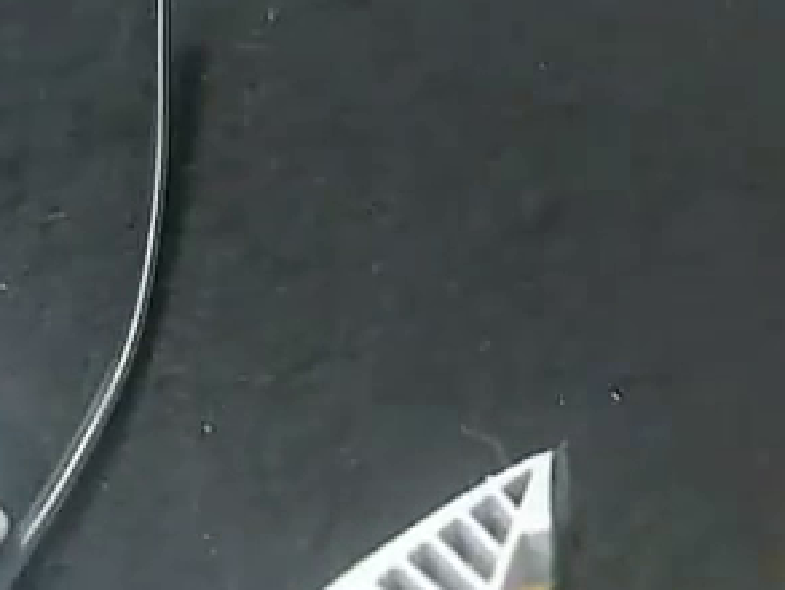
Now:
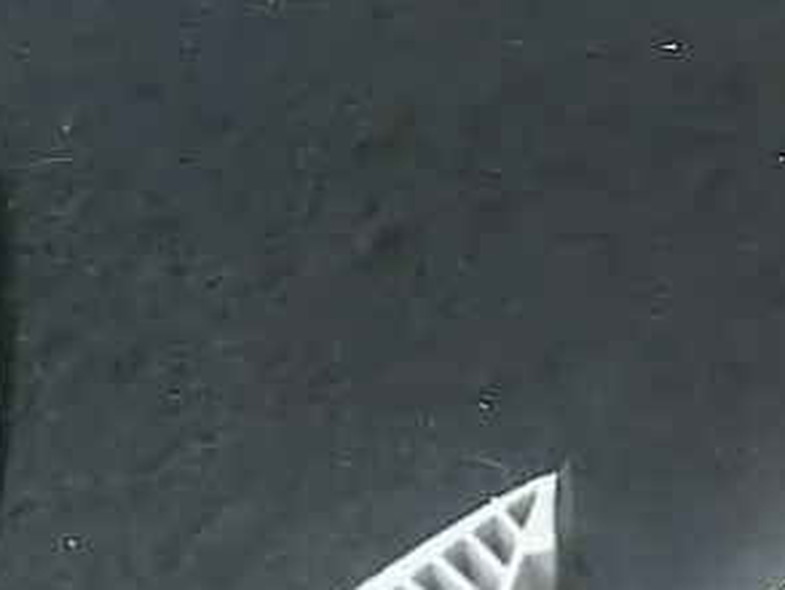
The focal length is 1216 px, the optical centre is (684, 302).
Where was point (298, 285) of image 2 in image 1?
[461, 230]
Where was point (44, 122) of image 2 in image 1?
[250, 4]
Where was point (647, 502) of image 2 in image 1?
[747, 529]
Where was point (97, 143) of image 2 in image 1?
[297, 39]
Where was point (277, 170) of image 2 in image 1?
[461, 111]
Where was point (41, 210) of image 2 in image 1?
[233, 92]
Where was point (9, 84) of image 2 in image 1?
out of view
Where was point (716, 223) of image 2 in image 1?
out of view
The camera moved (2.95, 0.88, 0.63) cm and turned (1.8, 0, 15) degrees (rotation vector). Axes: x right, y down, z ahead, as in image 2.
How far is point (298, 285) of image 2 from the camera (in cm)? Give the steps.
Same point in image 1: (461, 230)
Lens distortion: small
With the camera's turn undone = (461, 230) rotated by (-1.8, 0, -15) degrees = (455, 328)
Parallax in x = 455 - 298 = 157 px
Pixels from centre = 455 - 684 = -229 px
Depth = (focal length · move right - pixels from centre · move ahead) / parallax = (1216 · 2.95 - (-229) · 0.63) / 157 = (3587.2 - (-144.27)) / 157 = 3731.47 / 157 = 23.8 cm
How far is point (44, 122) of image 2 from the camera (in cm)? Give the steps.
Same point in image 1: (250, 4)
Lens distortion: small
With the camera's turn undone = (250, 4) rotated by (-1.8, 0, -15) degrees = (195, 165)
Parallax in x = 195 - 44 = 151 px
Pixels from centre = 195 - 684 = -489 px
Depth = (focal length · move right - pixels from centre · move ahead) / parallax = (1216 · 2.95 - (-489) · 0.63) / 151 = (3587.2 - (-308.07)) / 151 = 3895.27 / 151 = 25.8 cm
